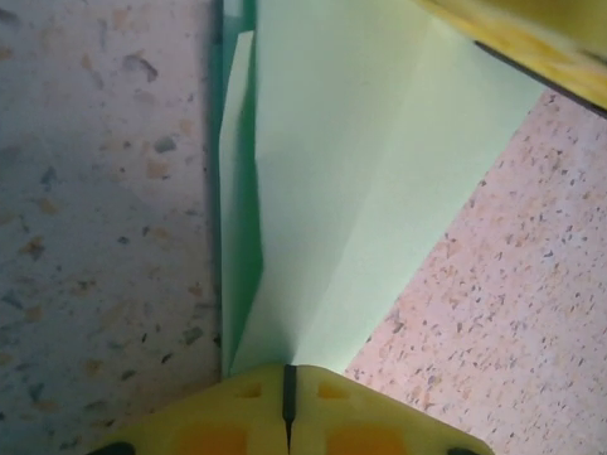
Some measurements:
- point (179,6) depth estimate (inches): 2.4
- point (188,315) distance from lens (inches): 3.1
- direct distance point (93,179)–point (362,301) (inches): 2.4
